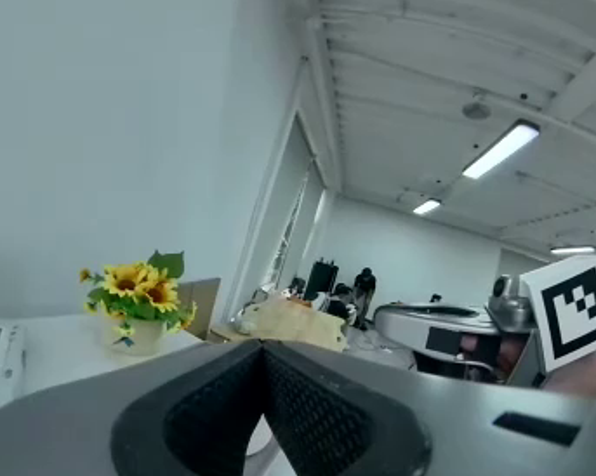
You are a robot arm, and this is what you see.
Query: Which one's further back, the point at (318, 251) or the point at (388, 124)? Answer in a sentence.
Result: Between the point at (388, 124) and the point at (318, 251), the one that lies farther from the camera is the point at (318, 251).
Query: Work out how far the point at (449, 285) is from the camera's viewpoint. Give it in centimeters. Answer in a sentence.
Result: The camera is separated from the point at (449, 285) by 454 cm.
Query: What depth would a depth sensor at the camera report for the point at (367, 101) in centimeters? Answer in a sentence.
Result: The point at (367, 101) has a depth from the camera of 244 cm.
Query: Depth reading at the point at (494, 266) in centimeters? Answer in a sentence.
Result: From where the picture was taken, the point at (494, 266) is about 445 cm away.
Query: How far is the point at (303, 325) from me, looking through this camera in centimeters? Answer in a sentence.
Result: The image puts the point at (303, 325) at a depth of 202 cm.
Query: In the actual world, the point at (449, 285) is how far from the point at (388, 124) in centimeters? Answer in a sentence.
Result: The point at (449, 285) and the point at (388, 124) are 327 cm apart.
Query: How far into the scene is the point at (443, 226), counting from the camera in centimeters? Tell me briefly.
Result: The depth of the point at (443, 226) is 459 cm.
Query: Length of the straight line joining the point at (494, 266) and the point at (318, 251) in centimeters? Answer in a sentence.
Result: The actual distance between the point at (494, 266) and the point at (318, 251) is close to 332 cm.
